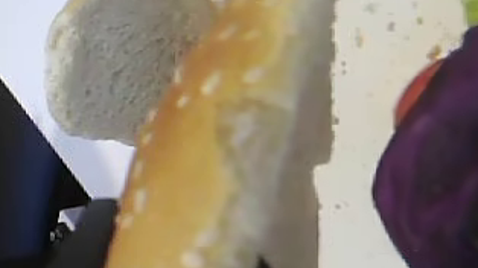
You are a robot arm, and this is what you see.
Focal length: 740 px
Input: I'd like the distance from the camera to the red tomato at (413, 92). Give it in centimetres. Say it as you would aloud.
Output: Twenty-two centimetres
